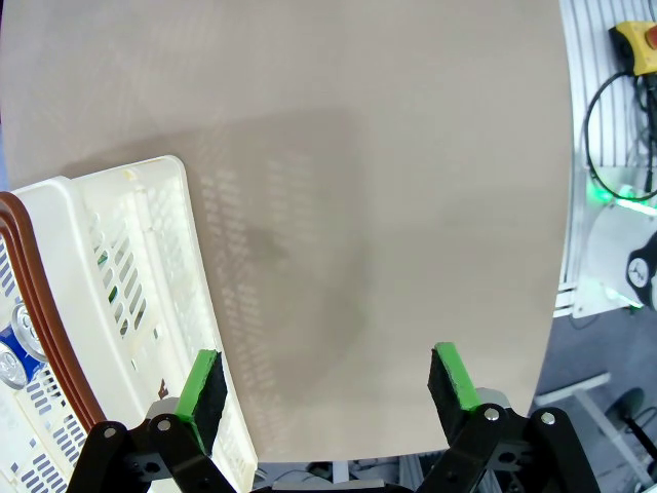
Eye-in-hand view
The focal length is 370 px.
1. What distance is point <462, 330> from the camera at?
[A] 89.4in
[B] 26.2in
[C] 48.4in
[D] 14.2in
D
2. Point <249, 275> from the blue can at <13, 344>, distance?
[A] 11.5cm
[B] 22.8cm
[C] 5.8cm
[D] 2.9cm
B
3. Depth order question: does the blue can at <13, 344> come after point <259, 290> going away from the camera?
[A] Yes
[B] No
B
